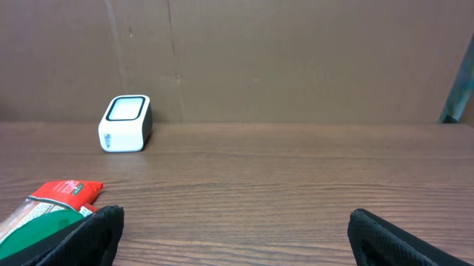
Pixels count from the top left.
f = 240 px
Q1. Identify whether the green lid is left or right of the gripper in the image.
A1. left

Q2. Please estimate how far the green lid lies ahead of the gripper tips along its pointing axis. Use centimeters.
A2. 9.7

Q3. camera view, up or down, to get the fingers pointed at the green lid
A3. down

